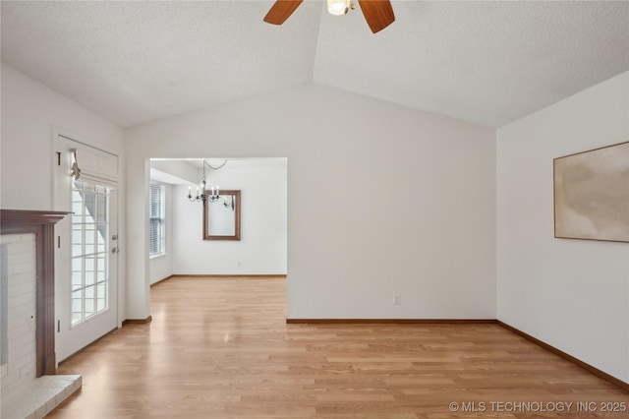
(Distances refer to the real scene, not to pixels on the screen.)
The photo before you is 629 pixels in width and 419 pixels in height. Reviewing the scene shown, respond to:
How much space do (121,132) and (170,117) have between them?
0.64 m

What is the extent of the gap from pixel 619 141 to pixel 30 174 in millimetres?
4923

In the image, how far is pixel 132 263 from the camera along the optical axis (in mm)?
3955

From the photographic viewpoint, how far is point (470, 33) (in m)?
2.44

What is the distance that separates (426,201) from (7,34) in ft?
13.8

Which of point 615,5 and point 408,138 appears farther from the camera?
point 408,138

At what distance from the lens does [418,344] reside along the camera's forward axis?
3303mm

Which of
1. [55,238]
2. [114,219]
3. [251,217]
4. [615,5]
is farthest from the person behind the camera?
[251,217]

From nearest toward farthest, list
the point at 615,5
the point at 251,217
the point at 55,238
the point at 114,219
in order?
1. the point at 615,5
2. the point at 55,238
3. the point at 114,219
4. the point at 251,217

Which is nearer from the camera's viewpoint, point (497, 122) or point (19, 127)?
point (19, 127)

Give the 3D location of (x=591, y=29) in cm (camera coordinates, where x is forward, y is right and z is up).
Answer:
(212, 195, 126)

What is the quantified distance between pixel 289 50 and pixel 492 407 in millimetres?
3619

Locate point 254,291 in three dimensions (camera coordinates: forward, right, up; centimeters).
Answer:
(560, -112, -153)

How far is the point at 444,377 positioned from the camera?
2641 millimetres

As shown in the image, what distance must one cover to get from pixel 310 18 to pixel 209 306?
13.5 feet

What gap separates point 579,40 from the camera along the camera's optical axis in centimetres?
224

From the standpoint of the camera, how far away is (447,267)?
13.0ft

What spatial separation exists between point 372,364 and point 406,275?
1.42 metres

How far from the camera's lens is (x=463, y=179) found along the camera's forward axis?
4.00 m

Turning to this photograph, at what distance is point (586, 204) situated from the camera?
2760mm

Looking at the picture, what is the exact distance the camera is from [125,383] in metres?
2.55

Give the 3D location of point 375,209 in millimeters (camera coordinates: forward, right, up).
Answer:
(3973, 811, 6)

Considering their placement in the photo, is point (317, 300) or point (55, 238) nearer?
point (55, 238)
